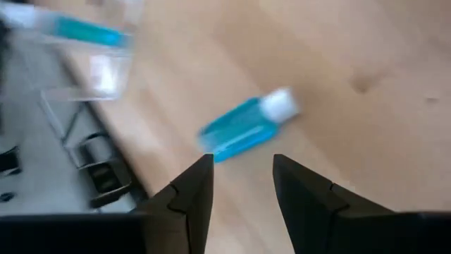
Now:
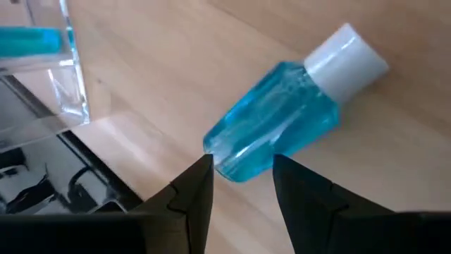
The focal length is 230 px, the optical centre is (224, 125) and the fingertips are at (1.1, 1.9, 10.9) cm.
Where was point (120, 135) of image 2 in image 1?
[138, 117]
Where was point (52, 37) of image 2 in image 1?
[111, 35]
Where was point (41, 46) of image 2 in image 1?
[98, 38]
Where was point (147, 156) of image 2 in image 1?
[153, 136]
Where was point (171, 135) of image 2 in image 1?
[176, 125]
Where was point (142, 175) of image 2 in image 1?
[145, 150]
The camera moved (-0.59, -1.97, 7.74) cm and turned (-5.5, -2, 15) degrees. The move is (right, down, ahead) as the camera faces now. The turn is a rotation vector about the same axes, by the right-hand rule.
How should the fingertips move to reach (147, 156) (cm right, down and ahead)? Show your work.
In image 1: (153, 136)
Lens distortion: small
With the camera's turn undone = (153, 136) rotated by (5.5, 2, -15) degrees = (164, 131)
Parallax in y = 131 - 156 = -25 px
Pixels from centre = 131 - 125 = 6 px
Depth = (focal length · move down - pixels from centre · move ahead) / parallax = (230 · (-1.97) - 6 · 7.74) / (-25) = (-453.1 - 46.44) / (-25) = -499.54 / (-25) = 20.0 cm
Right of the camera = (x - centre x) · depth / focal length = (147 - 224) · 20.0 / 230 = -6.7 cm
Down from the camera = (y - centre y) · depth / focal length = (156 - 125) · 20.0 / 230 = 2.7 cm
From the fingertips = (right, down, depth) - fingertips = (-6.7, 2.7, 20.0) - (1.1, 1.9, 10.9) = (-7.8, 0.8, 9.1) cm
Is that point where the fingertips would close? no
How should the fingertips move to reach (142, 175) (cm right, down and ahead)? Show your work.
In image 1: (145, 150)
Lens distortion: small
With the camera's turn undone = (145, 150) rotated by (5.5, 2, -15) degrees = (161, 146)
Parallax in y = 146 - 175 = -29 px
Pixels from centre = 146 - 125 = 21 px
Depth = (focal length · move down - pixels from centre · move ahead) / parallax = (230 · (-1.97) - 21 · 7.74) / (-29) = (-453.1 - 162.54) / (-29) = -615.64 / (-29) = 21.2 cm
Right of the camera = (x - centre x) · depth / focal length = (142 - 224) · 21.2 / 230 = -7.6 cm
Down from the camera = (y - centre y) · depth / focal length = (175 - 125) · 21.2 / 230 = 4.6 cm
From the fingertips = (right, down, depth) - fingertips = (-7.6, 4.6, 21.2) - (1.1, 1.9, 10.9) = (-8.7, 2.7, 10.3) cm
Is that point where the fingertips would close? no
